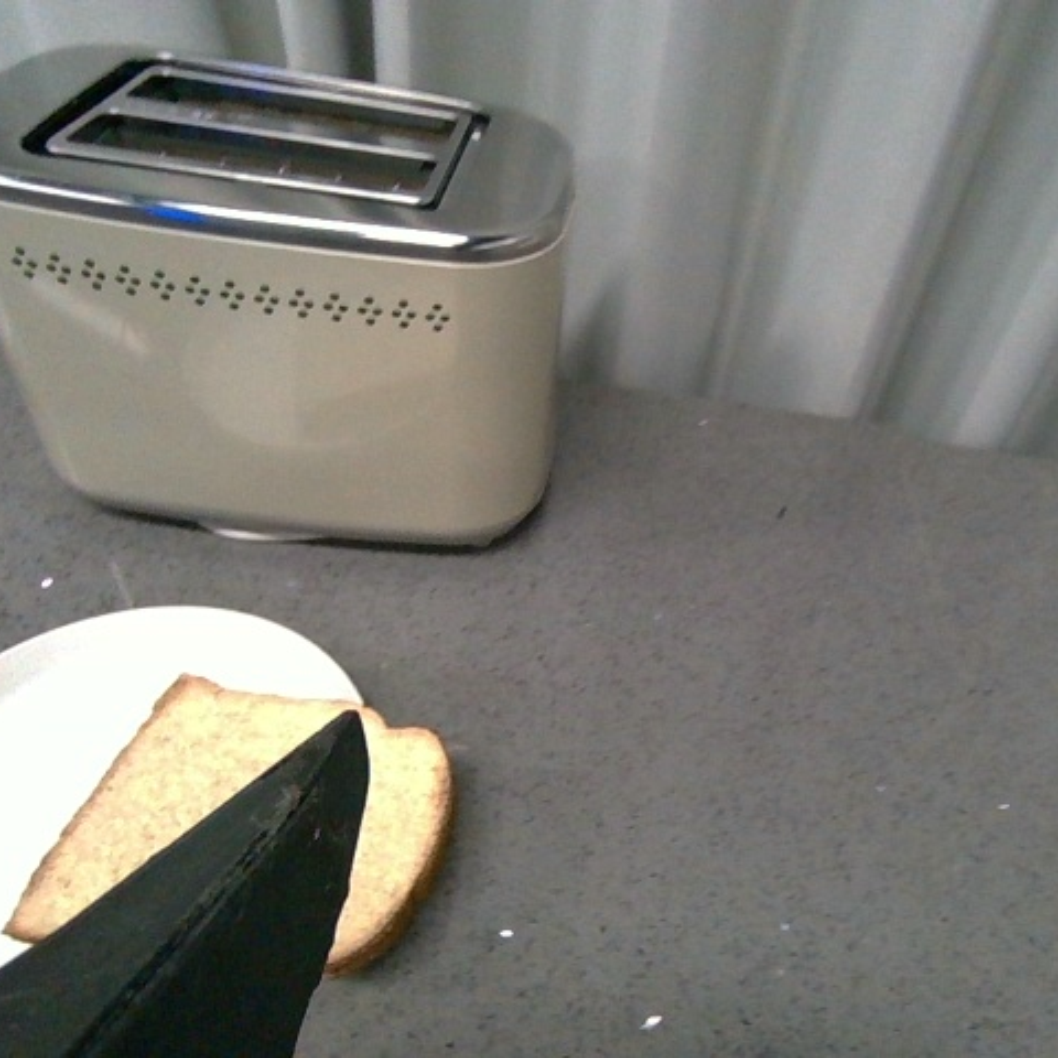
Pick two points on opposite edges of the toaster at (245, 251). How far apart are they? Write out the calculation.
Actual size ≈ 22.3 cm
Endpoints: (224, 529), (260, 67)
Size in pixels = sqrt((260 - 224)^2 + (529 - 67)^2) = 463 px
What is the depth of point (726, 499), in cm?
53.0
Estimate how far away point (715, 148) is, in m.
0.52
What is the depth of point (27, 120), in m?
0.34
